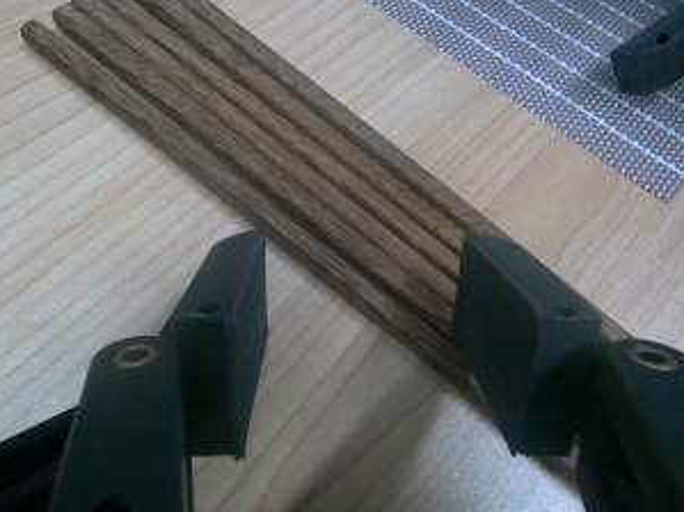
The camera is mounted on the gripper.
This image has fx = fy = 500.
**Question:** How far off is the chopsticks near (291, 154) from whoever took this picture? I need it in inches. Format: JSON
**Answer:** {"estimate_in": 5.1}

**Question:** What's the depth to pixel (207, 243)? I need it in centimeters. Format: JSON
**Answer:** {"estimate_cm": 12.0}

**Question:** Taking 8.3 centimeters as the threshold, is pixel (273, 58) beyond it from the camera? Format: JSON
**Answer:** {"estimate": true}

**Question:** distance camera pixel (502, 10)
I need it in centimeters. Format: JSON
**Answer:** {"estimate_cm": 17.1}

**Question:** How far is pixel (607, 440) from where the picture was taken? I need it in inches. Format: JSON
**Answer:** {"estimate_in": 2.7}

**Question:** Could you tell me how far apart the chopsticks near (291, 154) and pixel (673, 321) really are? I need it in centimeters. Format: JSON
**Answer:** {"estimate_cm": 10.3}

